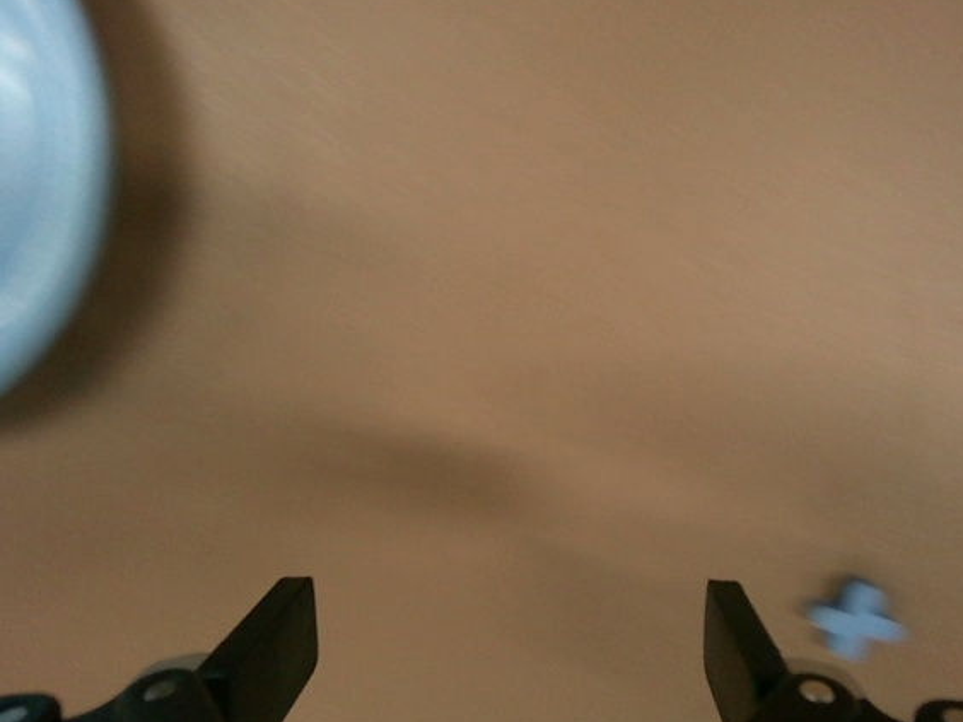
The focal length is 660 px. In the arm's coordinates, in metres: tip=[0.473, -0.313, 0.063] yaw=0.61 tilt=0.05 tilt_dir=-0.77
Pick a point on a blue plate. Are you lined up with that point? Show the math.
Blue plate: pixel (40, 133)
Going straight down, the gripper lands at: (520, 513)
Offset right in the picture ~ -0.149 m
Offset up in the picture ~ 0.131 m
Picture right, in the arm's axes = (cos(yaw), sin(yaw)) = (cos(0.61), sin(0.61)) = (0.820, 0.573)
Picture up, in the arm's axes = (-sin(yaw), cos(yaw)) = (-0.573, 0.820)
Move = offset right * picture right + offset up * picture up = -0.149 * (0.820, 0.573) + 0.131 * (-0.573, 0.820) = (-0.197, 0.022) m
New position = tip + move = (0.473, -0.313) + (-0.197, 0.022) = (0.276, -0.291) m
Distance to move = sqrt((-0.197)**2 + 0.022**2) = 0.198 m
Lined up (within 0.02 m)? 0.198 >= 0.02, so no
